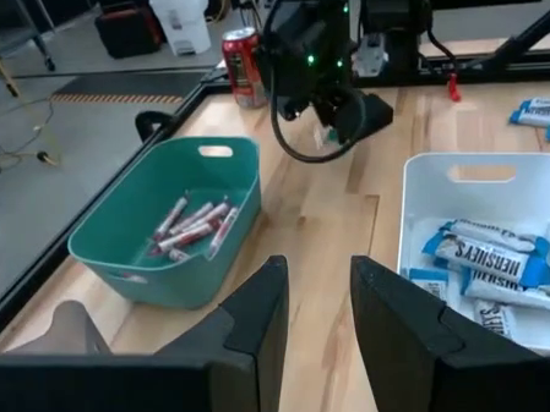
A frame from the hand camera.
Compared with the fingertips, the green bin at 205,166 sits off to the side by 11.2cm to the left.
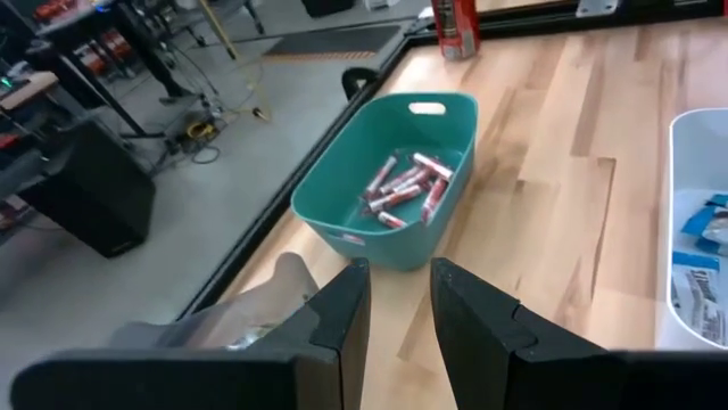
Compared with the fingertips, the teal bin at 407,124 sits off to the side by 3.9cm to the right.
